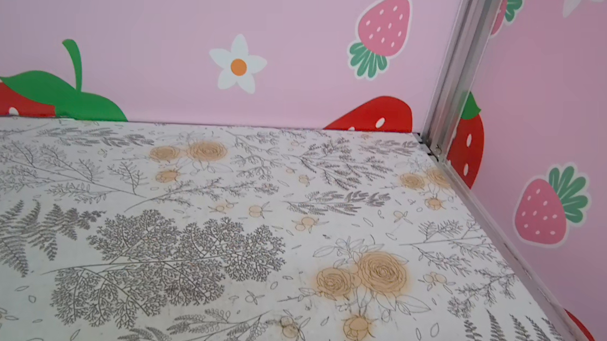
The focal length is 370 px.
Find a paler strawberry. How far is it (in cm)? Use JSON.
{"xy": [552, 203], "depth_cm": 35.7}
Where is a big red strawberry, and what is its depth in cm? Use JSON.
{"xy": [385, 115], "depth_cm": 50.0}
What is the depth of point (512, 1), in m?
0.40
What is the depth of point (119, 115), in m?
0.44
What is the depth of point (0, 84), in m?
0.40
